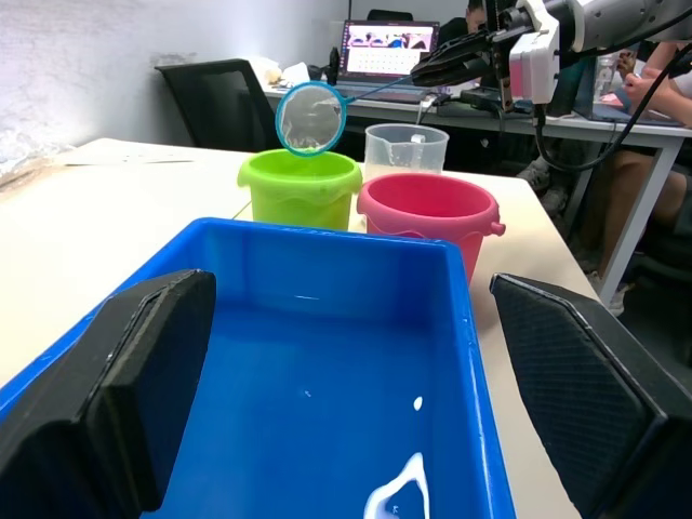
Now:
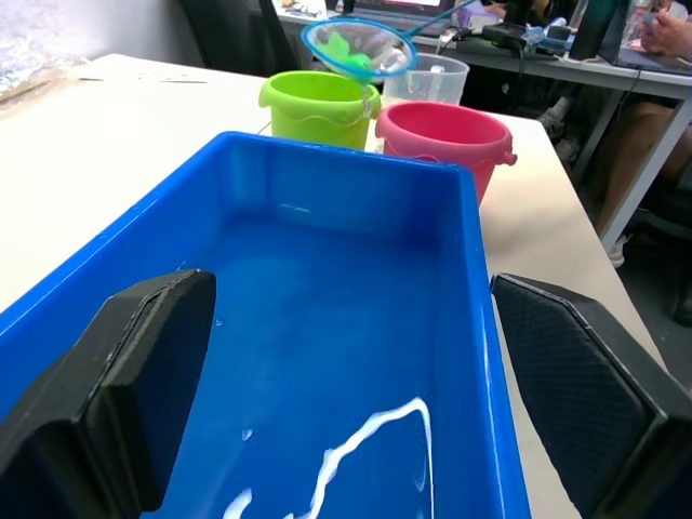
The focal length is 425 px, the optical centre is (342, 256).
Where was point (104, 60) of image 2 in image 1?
[91, 145]
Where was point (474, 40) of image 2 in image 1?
[453, 104]
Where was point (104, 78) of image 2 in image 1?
[90, 163]
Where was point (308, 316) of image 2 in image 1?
[291, 420]
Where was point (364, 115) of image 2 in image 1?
[345, 191]
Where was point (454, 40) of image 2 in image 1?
[434, 105]
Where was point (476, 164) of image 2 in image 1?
[463, 238]
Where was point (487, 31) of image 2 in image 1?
[465, 95]
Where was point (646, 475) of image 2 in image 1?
on the gripper
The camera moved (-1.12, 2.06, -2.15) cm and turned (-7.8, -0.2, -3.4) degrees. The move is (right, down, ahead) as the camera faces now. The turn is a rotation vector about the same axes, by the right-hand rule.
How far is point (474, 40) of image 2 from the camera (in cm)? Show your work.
Same point in image 1: (453, 104)
Lens distortion: small
Without the rotation = (453, 104) rotated by (7.8, 0.2, 3.4) degrees = (472, 42)
Parallax in x = 472 − 474 = -2 px, too small to triangulate
Depth by eye ≈ 118.0 cm
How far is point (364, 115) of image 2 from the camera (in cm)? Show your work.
Same point in image 1: (345, 191)
Lens distortion: small
Without the rotation = (345, 191) rotated by (7.8, 0.2, 3.4) degrees = (352, 131)
Parallax in y = 131 − 115 = 16 px
Pixels from centre = 131 − 256 = -125 px
Depth = (focal length × move down − pixels from centre × move ahead) / parallax = (425 × 2.06 − (-125) × (-2.15)) / 16 = (875.5 − 268.75) / 16 = 606.75 / 16 = 37.9 cm
